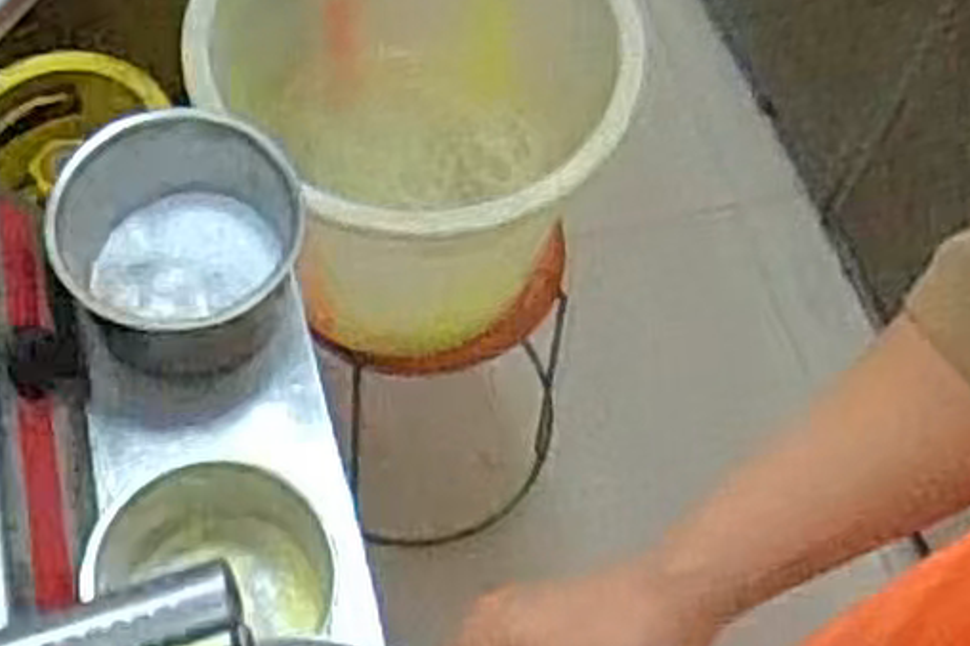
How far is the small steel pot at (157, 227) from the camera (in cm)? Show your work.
Endpoints: (172, 107), (172, 380)
Physical size ≈ 17.1 cm
Apparent size = 380 − 107 = 273 px
Focal length ≈ 1380 px
Depth = focal length × physical size ÷ apparent size = 1380 × 17.1 ÷ 273 = 86.4 cm
